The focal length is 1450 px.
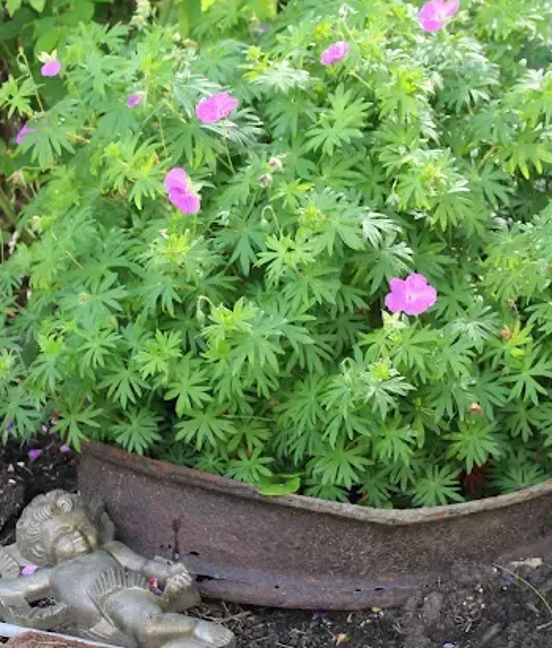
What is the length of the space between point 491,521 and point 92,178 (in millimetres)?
900

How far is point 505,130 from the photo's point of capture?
2383mm

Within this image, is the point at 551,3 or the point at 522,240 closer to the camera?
the point at 522,240

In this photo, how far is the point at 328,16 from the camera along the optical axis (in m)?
2.44

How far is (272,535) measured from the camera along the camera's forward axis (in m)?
2.43

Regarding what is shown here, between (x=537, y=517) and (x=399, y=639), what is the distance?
35 centimetres

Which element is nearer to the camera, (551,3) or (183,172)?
(183,172)

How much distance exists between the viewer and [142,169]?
2299 mm

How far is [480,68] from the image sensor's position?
2.46 m

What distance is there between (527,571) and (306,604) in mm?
373

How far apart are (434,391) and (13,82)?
2.93ft

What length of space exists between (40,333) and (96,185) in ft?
0.94

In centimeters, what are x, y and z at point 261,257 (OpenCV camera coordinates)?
(-2, -10, 221)

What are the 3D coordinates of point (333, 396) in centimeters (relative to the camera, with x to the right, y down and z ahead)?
(9, 11, 220)

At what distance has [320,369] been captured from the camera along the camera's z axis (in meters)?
2.27

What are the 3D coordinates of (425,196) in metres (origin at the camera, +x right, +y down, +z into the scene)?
(0.23, -0.20, 2.22)

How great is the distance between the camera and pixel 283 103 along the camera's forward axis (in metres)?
2.37

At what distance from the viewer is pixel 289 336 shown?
86.9 inches

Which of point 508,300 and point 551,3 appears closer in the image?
point 508,300

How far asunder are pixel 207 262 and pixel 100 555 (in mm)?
536

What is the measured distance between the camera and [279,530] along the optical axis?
2.43 meters
